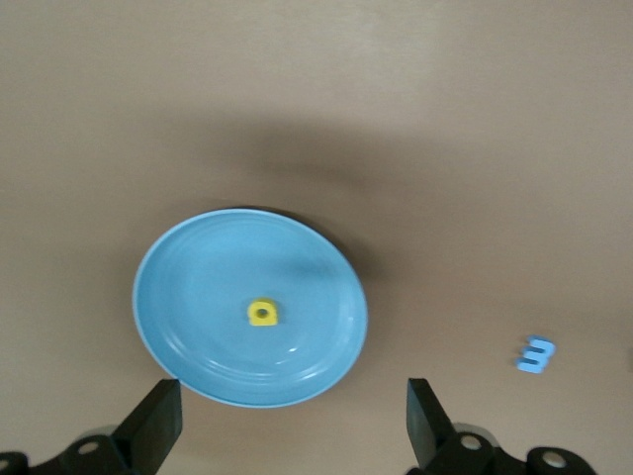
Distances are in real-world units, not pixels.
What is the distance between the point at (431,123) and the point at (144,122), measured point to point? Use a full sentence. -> Measured point to point, the point at (431,123) and the point at (144,122) are 21.5 cm apart.
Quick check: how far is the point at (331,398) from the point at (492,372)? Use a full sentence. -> From the point at (331,398) to the point at (492,372) it is 15.9 cm.
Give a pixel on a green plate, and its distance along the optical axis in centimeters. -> I don't see a green plate.
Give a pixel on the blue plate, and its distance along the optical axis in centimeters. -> (199,298), 34.1 cm
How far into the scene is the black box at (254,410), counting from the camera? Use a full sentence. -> I can't tell, because I don't see any black box.
